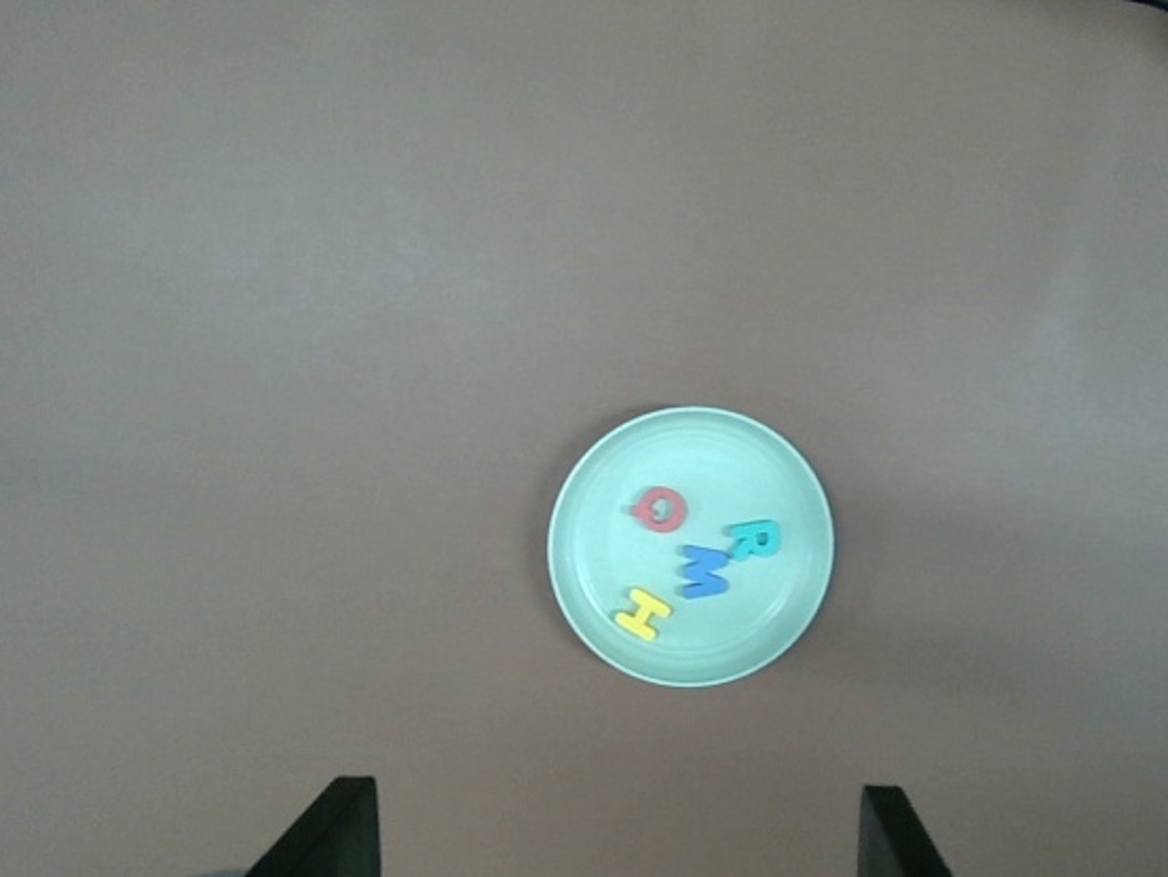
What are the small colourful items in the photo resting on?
The colourful letters are on a pale green plate.
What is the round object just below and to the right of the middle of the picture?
It is a pale green plate.
The mint plate @ (729, 637) width, in mm?
201
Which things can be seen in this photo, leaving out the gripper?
A pale green plate and the letters Q, R, M and H
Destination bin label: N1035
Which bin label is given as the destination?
The destination bin label is N1035.
